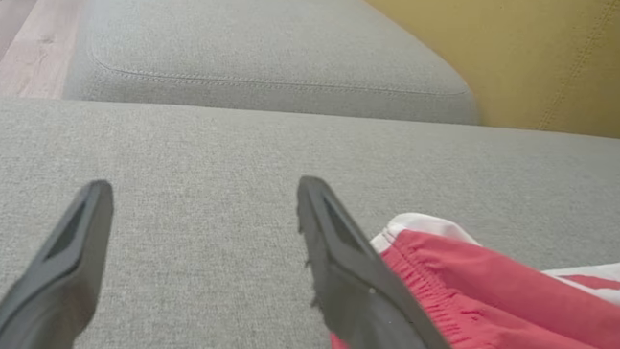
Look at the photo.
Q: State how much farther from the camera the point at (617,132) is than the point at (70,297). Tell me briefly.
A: 64.6 cm.
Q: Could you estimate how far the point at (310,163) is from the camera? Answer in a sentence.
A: Its depth is about 34.2 cm.
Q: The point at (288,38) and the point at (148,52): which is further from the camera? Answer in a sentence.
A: I think the point at (288,38).
